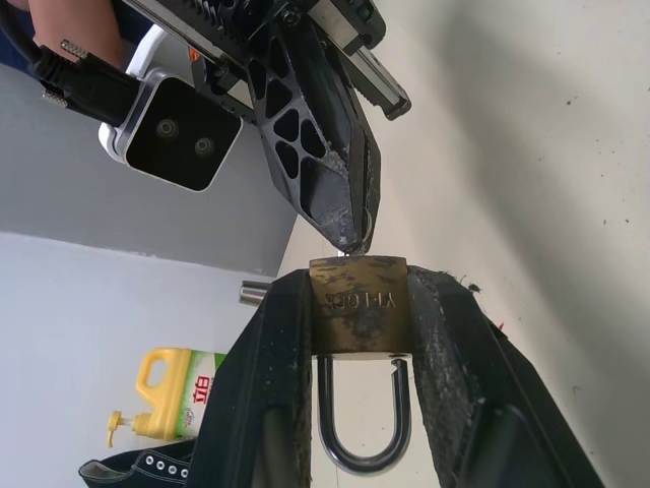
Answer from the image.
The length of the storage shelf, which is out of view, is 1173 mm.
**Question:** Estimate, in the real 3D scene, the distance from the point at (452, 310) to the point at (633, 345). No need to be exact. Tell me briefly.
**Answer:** As the crow flies, the point at (452, 310) to the point at (633, 345) is 0.09 m.

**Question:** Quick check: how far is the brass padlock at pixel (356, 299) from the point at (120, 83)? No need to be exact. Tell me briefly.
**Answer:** Going straight from the brass padlock at pixel (356, 299) to the point at (120, 83) covers 0.12 m.

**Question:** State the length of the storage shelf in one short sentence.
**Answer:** The storage shelf is 1173 mm long.

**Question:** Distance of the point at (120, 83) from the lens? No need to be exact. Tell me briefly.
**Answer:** Measured from the camera, the point at (120, 83) is 0.15 m away.

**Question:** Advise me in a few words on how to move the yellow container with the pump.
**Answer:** Keep it upright and lift by the handle.

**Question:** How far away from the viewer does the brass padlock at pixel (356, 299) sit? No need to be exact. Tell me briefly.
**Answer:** The depth of the brass padlock at pixel (356, 299) is 0.09 m.

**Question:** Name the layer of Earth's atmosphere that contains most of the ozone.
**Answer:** The stratosphere

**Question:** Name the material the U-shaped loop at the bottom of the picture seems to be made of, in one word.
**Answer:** Metal

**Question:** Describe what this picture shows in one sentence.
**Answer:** A black gripper holds a worn padlock while a second black gripper reaches toward it, with a yellow pump bottle and a dark shoe in the background.

